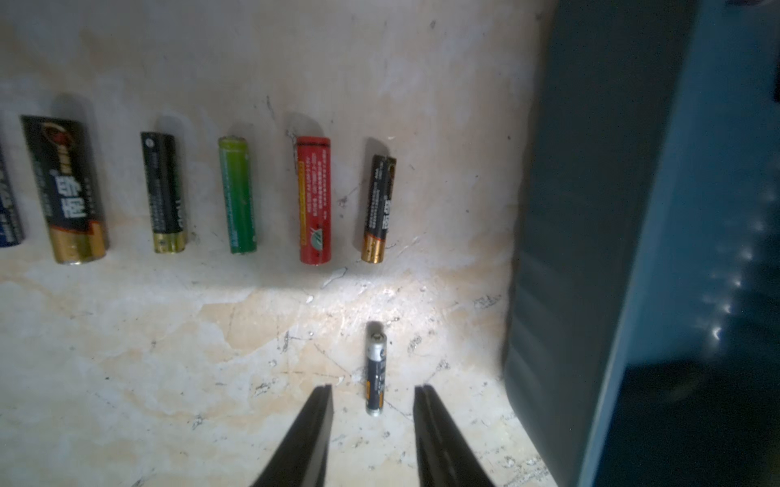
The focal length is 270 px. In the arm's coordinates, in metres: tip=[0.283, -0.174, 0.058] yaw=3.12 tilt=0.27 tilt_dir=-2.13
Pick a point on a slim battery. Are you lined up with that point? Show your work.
Slim battery: pixel (376, 366)
Spot straight below the gripper: (368, 331)
Offset right in the picture: about 0.003 m
Offset up in the picture: about -0.015 m
Picture right, in the arm's axes = (cos(yaw), sin(yaw)) = (cos(3.12), sin(3.12)) = (-1.000, 0.022)
Picture up, in the arm's axes = (-sin(yaw), cos(yaw)) = (-0.022, -1.000)
Move = offset right * picture right + offset up * picture up = 0.003 * (-1.000, 0.022) + (-0.015) * (-0.022, -1.000) = (-0.003, 0.015) m
Target = tip + move = (0.283, -0.174) + (-0.003, 0.015) = (0.280, -0.159) m
Length of the move = sqrt((-0.003)^2 + 0.015^2) = 0.015 m
Lined up (within 0.02 m)? 0.015 < 0.02, so yes
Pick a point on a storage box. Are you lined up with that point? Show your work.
Storage box: pixel (612, 211)
Spot straight below the gripper: (368, 331)
Offset right in the picture: about 0.062 m
Offset up in the picture: about 0.061 m
Picture right, in the arm's axes = (cos(yaw), sin(yaw)) = (cos(3.12), sin(3.12)) = (-1.000, 0.022)
Picture up, in the arm's axes = (-sin(yaw), cos(yaw)) = (-0.022, -1.000)
Move = offset right * picture right + offset up * picture up = 0.062 * (-1.000, 0.022) + 0.061 * (-0.022, -1.000) = (-0.063, -0.060) m
Target = tip + move = (0.283, -0.174) + (-0.063, -0.060) = (0.220, -0.234) m
Length of the move = sqrt((-0.063)^2 + (-0.060)^2) = 0.087 m
Lined up (within 0.02 m)? 0.087 >= 0.02, so no
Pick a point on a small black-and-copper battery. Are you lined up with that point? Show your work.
Small black-and-copper battery: pixel (379, 208)
Spot straight below the gripper: (368, 331)
Offset right in the picture: about 0.004 m
Offset up in the picture: about 0.058 m
Picture right, in the arm's axes = (cos(yaw), sin(yaw)) = (cos(3.12), sin(3.12)) = (-1.000, 0.022)
Picture up, in the arm's axes = (-sin(yaw), cos(yaw)) = (-0.022, -1.000)
Move = offset right * picture right + offset up * picture up = 0.004 * (-1.000, 0.022) + 0.058 * (-0.022, -1.000) = (-0.005, -0.058) m
Target = tip + move = (0.283, -0.174) + (-0.005, -0.058) = (0.278, -0.232) m
Length of the move = sqrt((-0.005)^2 + (-0.058)^2) = 0.058 m
Lined up (within 0.02 m)? 0.058 >= 0.02, so no
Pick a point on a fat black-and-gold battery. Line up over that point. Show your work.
Fat black-and-gold battery: pixel (63, 190)
Spot straight below the gripper: (368, 331)
Offset right in the picture: about -0.107 m
Offset up in the picture: about 0.067 m
Picture right, in the arm's axes = (cos(yaw), sin(yaw)) = (cos(3.12), sin(3.12)) = (-1.000, 0.022)
Picture up, in the arm's axes = (-sin(yaw), cos(yaw)) = (-0.022, -1.000)
Move = offset right * picture right + offset up * picture up = -0.107 * (-1.000, 0.022) + 0.067 * (-0.022, -1.000) = (0.106, -0.069) m
Target = tip + move = (0.283, -0.174) + (0.106, -0.069) = (0.389, -0.243) m
Length of the move = sqrt(0.106^2 + (-0.069)^2) = 0.126 m
Lined up to begin with (within 0.02 m)? 0.126 >= 0.02, so no
